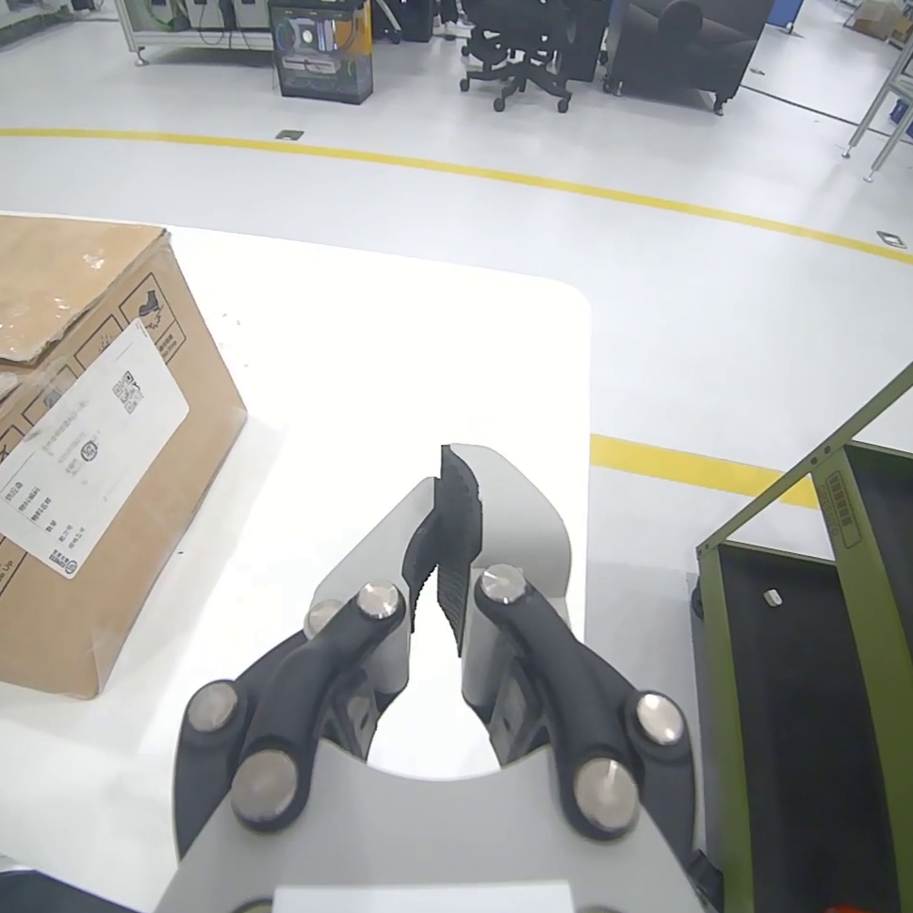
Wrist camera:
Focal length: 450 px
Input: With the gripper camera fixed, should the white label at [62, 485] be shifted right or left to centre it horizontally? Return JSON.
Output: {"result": "right"}
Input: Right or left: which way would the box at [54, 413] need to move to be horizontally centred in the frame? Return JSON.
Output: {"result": "right"}
